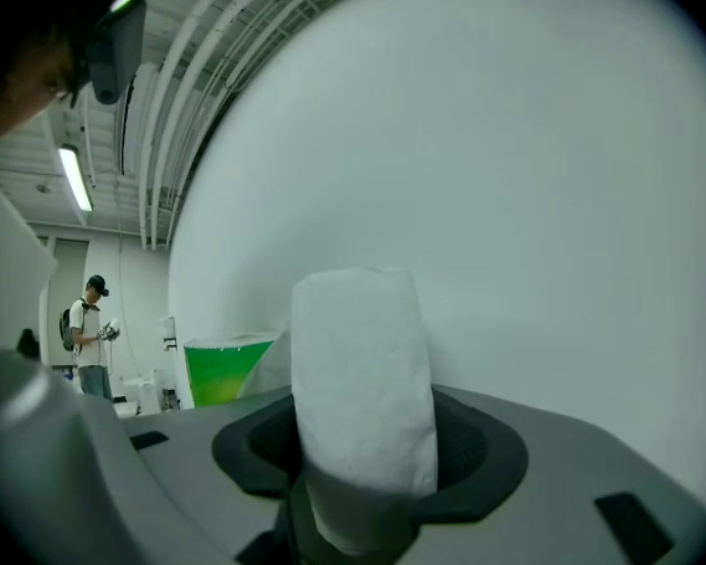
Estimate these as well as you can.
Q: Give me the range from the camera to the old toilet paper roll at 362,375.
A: It's 6.1 centimetres away.
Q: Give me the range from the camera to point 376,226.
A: It's 12.5 centimetres away.
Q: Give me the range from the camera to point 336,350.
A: It's 6.6 centimetres away.
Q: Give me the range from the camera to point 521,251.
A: It's 7.3 centimetres away.
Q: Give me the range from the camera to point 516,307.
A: It's 7.4 centimetres away.
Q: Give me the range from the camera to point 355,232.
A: It's 13.6 centimetres away.
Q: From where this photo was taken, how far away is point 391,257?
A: About 11.7 centimetres from the camera.
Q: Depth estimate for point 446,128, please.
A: The depth is 9.7 centimetres.
